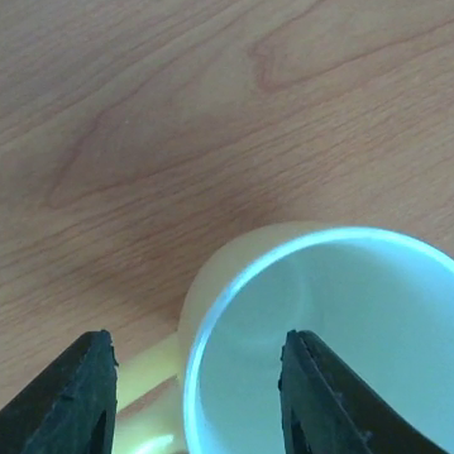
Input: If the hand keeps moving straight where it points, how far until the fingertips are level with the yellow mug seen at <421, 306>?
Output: 1.6 inches
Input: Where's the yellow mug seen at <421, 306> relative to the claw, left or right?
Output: right
